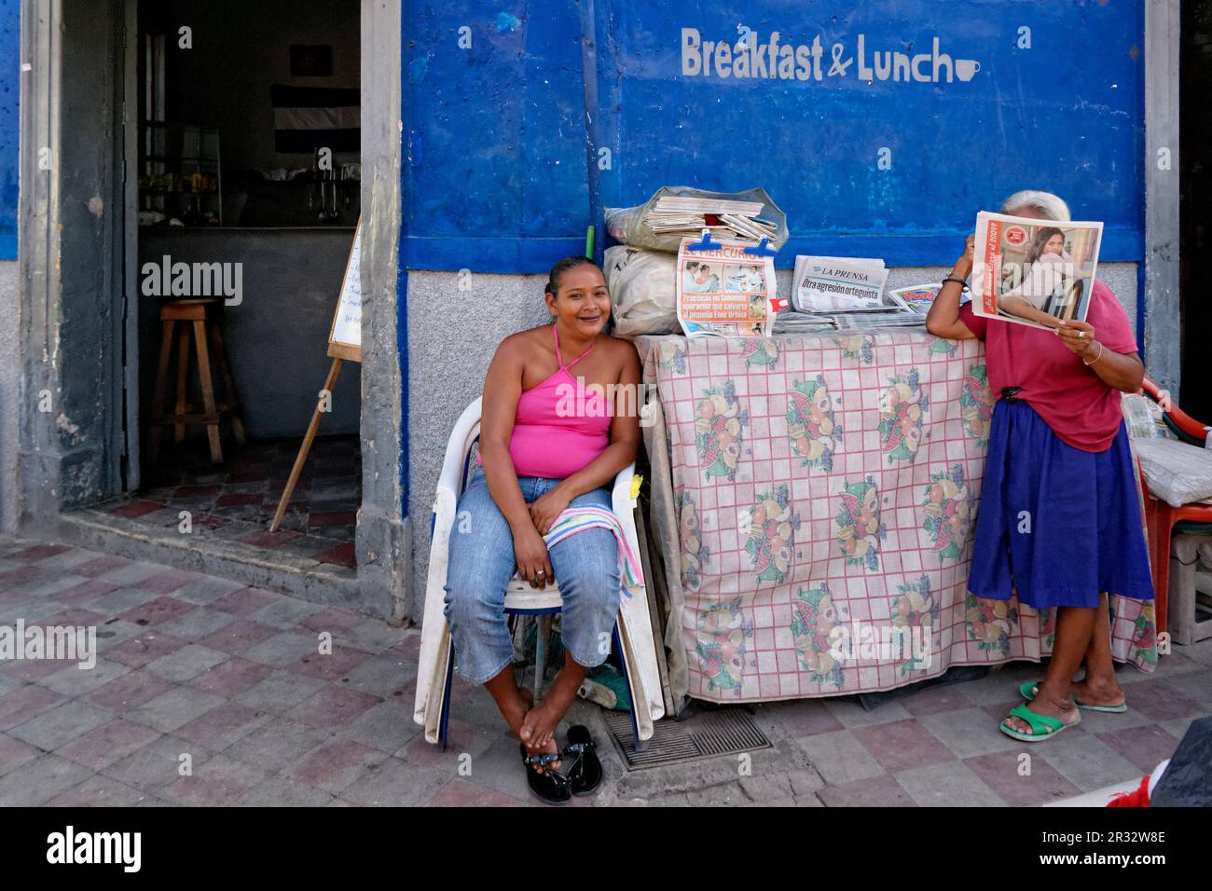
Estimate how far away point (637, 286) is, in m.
3.17
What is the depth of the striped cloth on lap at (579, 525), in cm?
282.2
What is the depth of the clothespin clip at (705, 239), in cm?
312.3
